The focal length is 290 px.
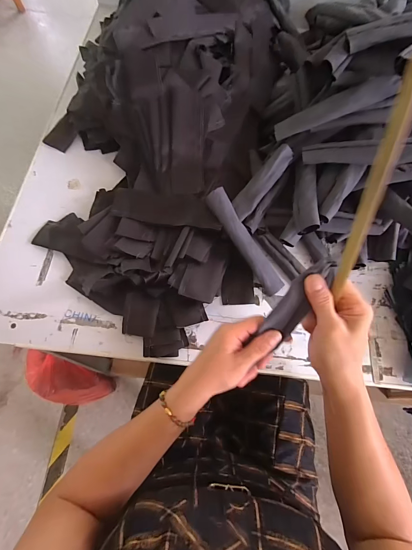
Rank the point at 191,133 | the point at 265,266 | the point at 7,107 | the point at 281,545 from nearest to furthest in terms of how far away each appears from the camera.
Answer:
1. the point at 281,545
2. the point at 265,266
3. the point at 191,133
4. the point at 7,107

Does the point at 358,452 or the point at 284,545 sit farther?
the point at 358,452

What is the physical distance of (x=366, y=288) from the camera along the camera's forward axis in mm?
492

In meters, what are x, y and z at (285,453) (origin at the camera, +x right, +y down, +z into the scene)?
(0.137, 0.310, 0.482)

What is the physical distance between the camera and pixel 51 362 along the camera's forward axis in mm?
904

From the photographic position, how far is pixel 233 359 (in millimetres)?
325

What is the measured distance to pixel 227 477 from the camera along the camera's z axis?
404mm

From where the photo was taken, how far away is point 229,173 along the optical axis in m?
0.54

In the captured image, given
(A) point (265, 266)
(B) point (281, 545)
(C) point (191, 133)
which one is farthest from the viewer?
(C) point (191, 133)

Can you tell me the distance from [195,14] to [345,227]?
0.50 m

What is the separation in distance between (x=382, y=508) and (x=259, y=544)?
0.582 ft

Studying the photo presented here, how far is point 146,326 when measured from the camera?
1.425 ft

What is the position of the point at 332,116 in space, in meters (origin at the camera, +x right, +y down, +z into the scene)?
(0.208, -0.258, 0.492)

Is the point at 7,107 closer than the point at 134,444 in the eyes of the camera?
No

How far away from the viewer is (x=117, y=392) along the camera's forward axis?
44.91 inches

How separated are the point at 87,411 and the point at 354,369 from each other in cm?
111.6

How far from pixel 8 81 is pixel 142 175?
5.947 feet

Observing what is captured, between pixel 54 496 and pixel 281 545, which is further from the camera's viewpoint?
pixel 54 496

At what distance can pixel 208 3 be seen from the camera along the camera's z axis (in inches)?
24.04

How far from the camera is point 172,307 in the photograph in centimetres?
44.5

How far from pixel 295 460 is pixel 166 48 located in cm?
77.1

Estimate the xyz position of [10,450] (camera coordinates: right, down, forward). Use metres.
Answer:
(-0.696, 0.628, 1.010)

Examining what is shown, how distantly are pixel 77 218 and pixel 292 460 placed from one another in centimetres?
56.2
